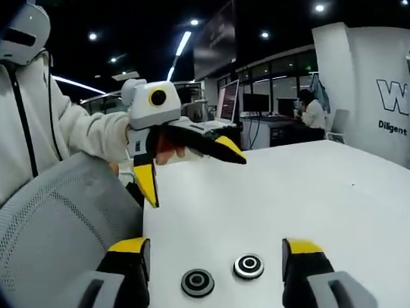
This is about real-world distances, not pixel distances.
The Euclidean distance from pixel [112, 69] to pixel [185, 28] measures 2506 millimeters.
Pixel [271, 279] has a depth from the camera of 155 millimeters.
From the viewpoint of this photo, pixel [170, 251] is 228 millimeters away.
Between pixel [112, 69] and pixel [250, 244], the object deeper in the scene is pixel [112, 69].
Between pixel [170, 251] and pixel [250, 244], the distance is 135 millimeters.
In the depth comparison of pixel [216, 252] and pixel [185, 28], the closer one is pixel [216, 252].
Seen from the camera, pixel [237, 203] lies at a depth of 350 millimeters.
